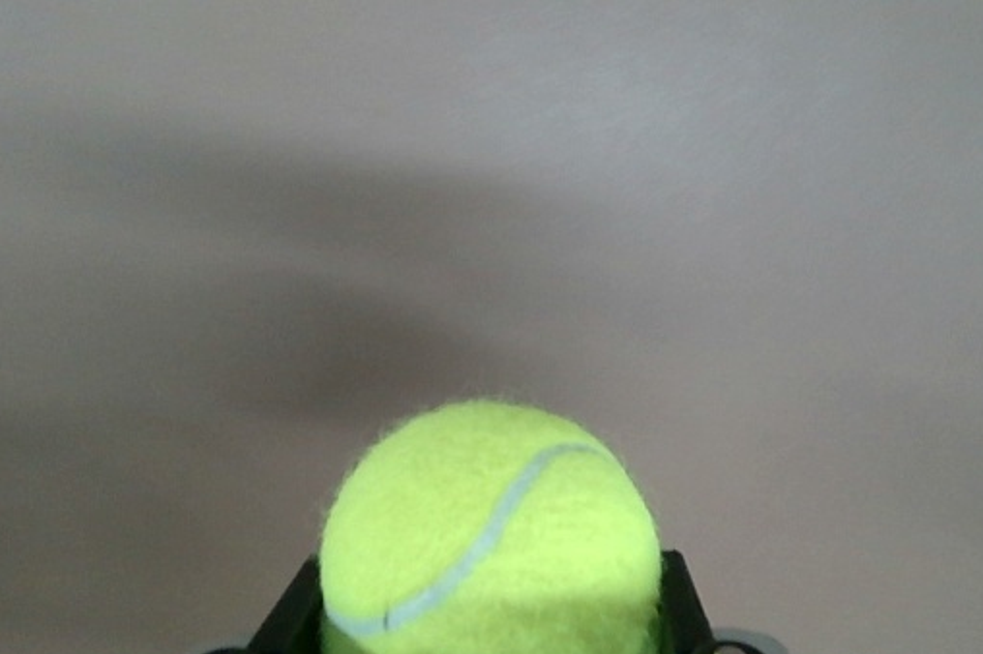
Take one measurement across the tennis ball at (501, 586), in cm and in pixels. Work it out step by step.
Actual size ~ 6.1 cm
Edges: (322, 586), (658, 586)
Size in pixels = 658 - 322 = 336 px
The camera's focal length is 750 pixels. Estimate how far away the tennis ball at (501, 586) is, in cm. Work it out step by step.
Depth = focal length * actual size / size in pixels = 750 * 6.1 / 336 = 13.6 cm
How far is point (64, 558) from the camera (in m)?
0.381
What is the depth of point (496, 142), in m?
0.348
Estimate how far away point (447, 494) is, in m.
0.131
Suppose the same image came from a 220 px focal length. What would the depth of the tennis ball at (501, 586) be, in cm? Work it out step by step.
Depth = focal length * actual size / size in pixels = 220 * 6.1 / 336 = 4.0 cm
